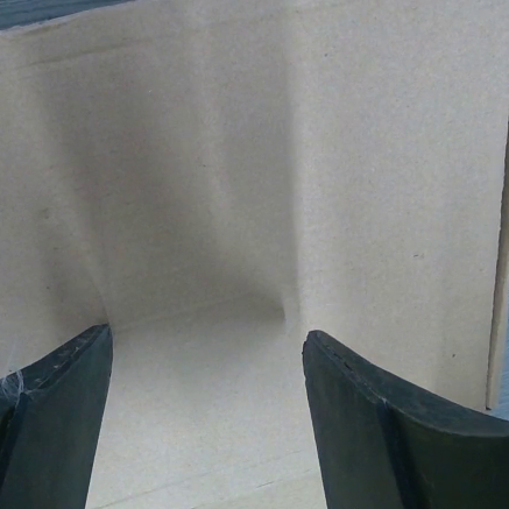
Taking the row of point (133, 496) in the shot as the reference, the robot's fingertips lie above it.
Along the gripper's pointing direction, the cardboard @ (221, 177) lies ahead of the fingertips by 3.9 cm.
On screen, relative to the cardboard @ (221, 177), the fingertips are lower.
